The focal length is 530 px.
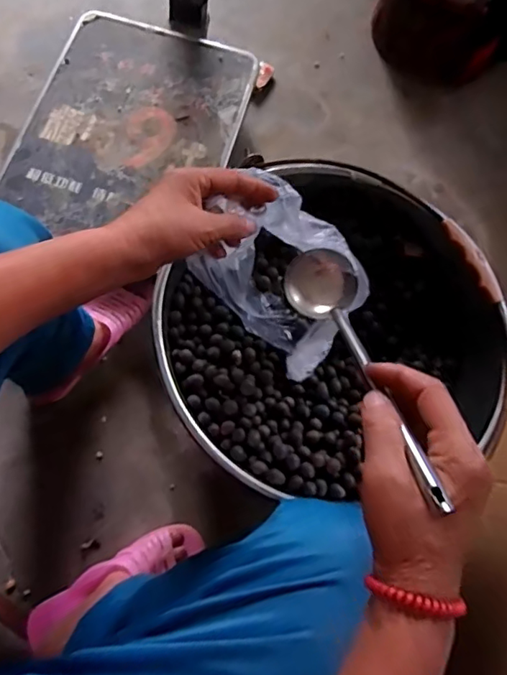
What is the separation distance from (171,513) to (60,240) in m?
0.505

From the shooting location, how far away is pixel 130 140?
0.762 m

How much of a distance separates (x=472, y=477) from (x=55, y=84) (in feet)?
2.550

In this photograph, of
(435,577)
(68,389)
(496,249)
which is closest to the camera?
(435,577)

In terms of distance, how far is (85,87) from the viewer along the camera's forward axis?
767 mm

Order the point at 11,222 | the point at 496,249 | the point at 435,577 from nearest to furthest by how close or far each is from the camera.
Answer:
1. the point at 435,577
2. the point at 11,222
3. the point at 496,249

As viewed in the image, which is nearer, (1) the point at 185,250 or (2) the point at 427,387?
(2) the point at 427,387

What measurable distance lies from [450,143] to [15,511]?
91.6 centimetres

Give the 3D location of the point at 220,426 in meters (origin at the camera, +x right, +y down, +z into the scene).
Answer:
(-0.034, 0.080, 0.510)

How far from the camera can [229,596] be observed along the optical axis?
395 mm

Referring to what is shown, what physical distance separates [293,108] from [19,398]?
0.668 m

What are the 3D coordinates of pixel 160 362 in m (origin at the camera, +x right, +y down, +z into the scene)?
(-0.086, 0.021, 0.479)

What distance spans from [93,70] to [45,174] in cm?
20.0

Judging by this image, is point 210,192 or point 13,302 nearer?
point 13,302

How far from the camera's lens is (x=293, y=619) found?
1.219 ft

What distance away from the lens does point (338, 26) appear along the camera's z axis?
3.191 feet

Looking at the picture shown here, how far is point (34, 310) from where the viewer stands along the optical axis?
0.323 metres

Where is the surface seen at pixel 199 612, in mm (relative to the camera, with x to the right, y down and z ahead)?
(-41, 187, 395)

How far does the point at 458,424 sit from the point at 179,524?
0.499 meters

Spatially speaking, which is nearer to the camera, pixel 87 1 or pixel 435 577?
pixel 435 577

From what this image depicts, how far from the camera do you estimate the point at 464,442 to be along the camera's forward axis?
31.4 centimetres

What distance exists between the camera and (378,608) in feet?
1.018

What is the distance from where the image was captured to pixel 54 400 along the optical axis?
0.729 meters
